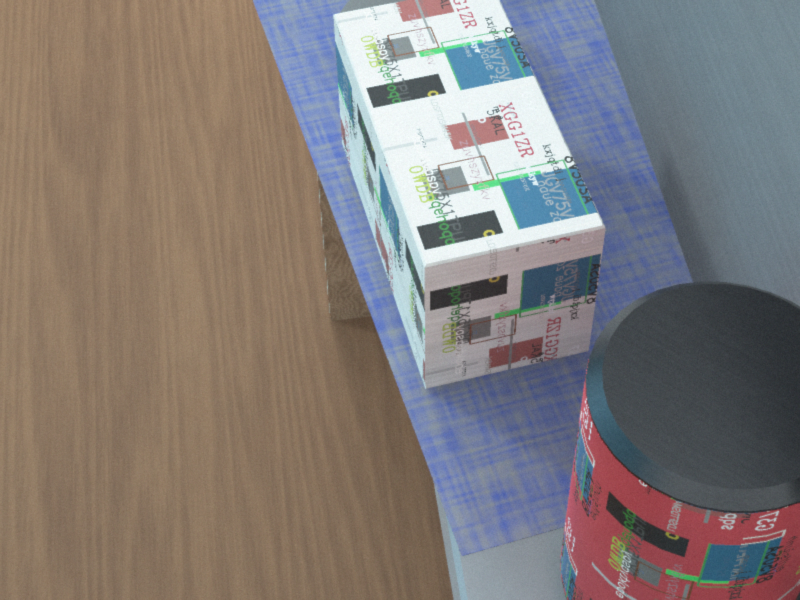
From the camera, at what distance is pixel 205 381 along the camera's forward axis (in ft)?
4.676

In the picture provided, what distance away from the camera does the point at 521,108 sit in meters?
0.522

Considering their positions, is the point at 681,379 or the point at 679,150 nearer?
the point at 681,379

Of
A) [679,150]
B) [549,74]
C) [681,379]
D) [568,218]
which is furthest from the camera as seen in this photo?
[549,74]

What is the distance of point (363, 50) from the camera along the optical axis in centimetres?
54.1

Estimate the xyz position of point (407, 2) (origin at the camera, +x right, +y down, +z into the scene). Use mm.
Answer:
(3, -109, 556)

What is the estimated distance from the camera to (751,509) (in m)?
0.381

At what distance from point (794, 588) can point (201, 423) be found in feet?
3.296

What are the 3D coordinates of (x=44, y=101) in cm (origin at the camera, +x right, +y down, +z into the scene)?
(-38.8, -21.7, 165.8)

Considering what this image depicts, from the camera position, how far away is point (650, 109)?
589 millimetres

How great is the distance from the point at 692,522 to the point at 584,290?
138mm

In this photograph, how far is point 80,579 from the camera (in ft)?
4.267

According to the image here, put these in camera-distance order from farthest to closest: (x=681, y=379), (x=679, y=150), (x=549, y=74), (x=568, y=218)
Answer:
(x=549, y=74)
(x=679, y=150)
(x=568, y=218)
(x=681, y=379)

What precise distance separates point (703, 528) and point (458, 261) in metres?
0.131

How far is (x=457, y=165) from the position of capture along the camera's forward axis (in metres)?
0.506

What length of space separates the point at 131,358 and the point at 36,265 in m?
0.158

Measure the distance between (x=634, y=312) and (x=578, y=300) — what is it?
0.101 meters

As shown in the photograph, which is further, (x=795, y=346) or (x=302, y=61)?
(x=302, y=61)

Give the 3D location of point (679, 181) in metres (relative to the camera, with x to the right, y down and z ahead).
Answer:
(0.103, -0.044, 0.562)

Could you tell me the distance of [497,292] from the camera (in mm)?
501

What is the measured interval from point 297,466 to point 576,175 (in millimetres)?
898

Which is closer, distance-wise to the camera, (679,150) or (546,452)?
(546,452)

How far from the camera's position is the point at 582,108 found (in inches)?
24.33
